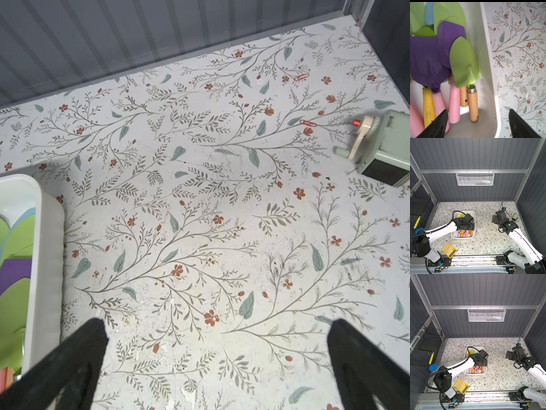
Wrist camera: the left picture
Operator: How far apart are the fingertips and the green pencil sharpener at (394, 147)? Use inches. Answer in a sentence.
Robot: The distance separating the green pencil sharpener at (394, 147) from the fingertips is 12.7in.
